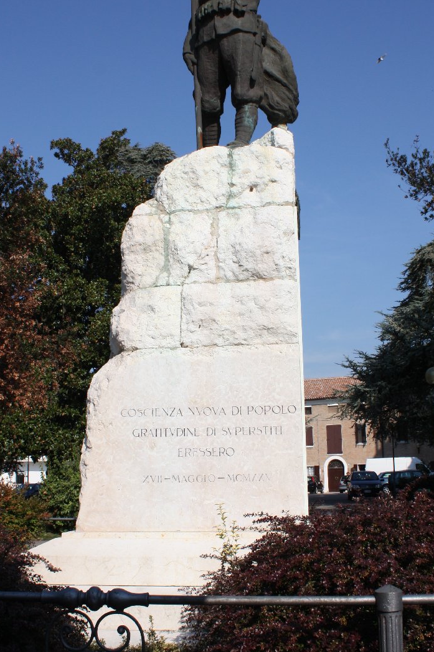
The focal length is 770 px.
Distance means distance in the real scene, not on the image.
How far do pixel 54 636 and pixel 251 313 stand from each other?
2941mm

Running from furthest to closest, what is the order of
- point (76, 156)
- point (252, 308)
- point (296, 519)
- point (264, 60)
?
point (76, 156) > point (264, 60) > point (252, 308) > point (296, 519)

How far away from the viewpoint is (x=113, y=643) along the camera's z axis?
4714 mm

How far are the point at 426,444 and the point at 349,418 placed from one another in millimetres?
21021

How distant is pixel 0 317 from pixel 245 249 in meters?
10.0

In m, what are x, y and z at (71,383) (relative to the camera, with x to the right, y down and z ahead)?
(-3.72, 1.48, 19.64)

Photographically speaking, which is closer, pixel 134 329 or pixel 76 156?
pixel 134 329

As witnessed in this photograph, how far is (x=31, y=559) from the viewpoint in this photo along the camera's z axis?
4.56m

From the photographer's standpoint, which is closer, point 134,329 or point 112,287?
point 134,329

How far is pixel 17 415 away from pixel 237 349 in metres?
13.9

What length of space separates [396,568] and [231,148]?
404 cm

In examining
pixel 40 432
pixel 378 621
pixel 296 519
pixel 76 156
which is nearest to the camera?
pixel 378 621

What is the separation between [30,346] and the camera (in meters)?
17.1

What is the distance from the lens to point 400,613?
118 inches

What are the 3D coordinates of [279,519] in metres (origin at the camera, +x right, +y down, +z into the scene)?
(0.35, 1.07, 4.27)

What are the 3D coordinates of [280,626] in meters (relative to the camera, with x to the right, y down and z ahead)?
(0.28, 1.33, 3.41)

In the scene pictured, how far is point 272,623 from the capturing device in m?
3.44

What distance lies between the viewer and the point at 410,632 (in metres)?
3.25

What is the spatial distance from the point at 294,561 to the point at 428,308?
80.4ft

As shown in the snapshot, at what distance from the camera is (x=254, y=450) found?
5.70 metres

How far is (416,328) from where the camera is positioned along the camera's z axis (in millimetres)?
27358

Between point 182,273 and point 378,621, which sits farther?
point 182,273

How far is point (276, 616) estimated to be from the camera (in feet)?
11.6
